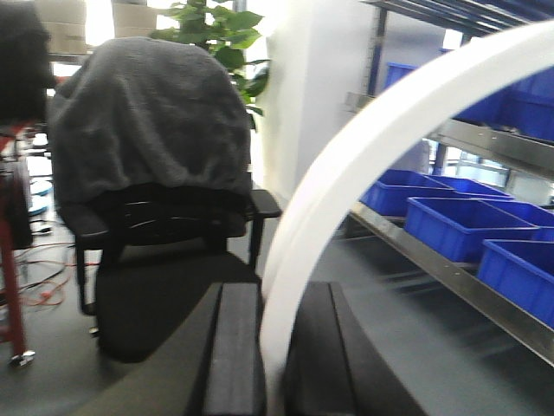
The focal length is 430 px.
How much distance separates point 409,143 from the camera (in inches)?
3.12

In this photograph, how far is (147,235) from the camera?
4.722ft

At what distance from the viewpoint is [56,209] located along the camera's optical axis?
1.193 metres

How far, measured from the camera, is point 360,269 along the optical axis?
2.252 metres

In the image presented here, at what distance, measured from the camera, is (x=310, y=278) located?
2.121 meters

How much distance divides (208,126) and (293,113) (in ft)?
3.246

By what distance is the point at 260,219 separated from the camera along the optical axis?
4.499 ft

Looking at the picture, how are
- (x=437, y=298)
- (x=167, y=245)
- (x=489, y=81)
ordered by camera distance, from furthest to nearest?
(x=437, y=298)
(x=167, y=245)
(x=489, y=81)

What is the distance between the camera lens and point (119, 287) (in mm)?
1275

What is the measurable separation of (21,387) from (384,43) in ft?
7.017

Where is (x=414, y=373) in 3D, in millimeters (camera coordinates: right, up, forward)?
(536, -678, 1582)

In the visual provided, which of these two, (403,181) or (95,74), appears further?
(403,181)

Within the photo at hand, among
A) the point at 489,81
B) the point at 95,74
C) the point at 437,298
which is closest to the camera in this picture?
the point at 489,81

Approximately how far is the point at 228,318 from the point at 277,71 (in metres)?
2.503

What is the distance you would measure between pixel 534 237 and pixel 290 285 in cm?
206.8

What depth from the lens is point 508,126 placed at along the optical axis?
1824mm

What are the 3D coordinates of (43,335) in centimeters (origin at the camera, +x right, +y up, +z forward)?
(-84.5, -55.5, 162.9)

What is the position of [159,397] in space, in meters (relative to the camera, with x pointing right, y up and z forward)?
(-0.016, -0.031, 0.064)

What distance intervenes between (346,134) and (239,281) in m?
1.295

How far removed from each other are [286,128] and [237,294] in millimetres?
2347

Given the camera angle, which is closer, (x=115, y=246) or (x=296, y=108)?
(x=115, y=246)

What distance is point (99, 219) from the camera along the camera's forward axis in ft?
3.677
